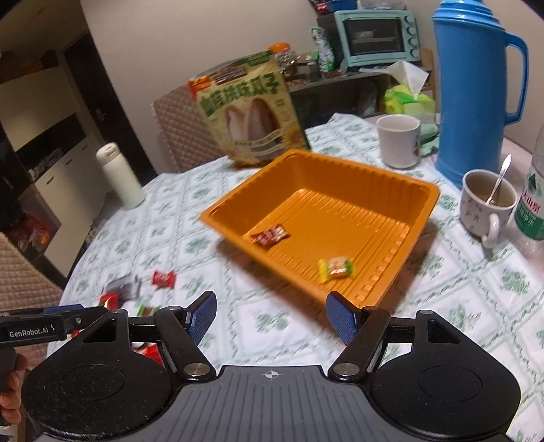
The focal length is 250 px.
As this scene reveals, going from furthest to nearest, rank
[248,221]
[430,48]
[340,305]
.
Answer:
[430,48], [248,221], [340,305]

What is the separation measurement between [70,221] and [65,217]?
0.079 metres

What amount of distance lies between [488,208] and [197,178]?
0.615 meters

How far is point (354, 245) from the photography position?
0.332 metres

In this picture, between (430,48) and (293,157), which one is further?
(430,48)

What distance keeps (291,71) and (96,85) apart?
2670mm

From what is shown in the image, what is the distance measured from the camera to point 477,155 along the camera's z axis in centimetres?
29.6

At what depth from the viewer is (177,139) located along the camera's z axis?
113.8cm

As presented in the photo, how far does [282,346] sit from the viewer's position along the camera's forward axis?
0.261 metres

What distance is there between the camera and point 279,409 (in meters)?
0.045

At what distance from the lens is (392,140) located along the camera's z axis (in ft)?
1.286

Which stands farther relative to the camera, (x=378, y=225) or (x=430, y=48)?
(x=430, y=48)

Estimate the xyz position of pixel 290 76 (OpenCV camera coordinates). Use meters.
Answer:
(0.093, -0.756, 1.039)

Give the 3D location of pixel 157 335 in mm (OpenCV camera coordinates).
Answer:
(-42, 37, 82)

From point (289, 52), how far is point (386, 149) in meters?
0.951

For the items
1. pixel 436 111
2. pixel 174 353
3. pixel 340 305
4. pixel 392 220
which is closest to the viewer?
pixel 174 353

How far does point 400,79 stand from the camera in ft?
1.680

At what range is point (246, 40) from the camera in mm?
1038

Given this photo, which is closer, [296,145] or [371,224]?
[371,224]

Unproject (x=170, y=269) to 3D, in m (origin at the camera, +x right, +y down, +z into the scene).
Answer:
(-0.170, 0.058, 0.401)

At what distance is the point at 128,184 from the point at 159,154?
93.9 cm

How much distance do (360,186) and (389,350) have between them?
0.782ft

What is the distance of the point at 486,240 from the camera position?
23.5cm
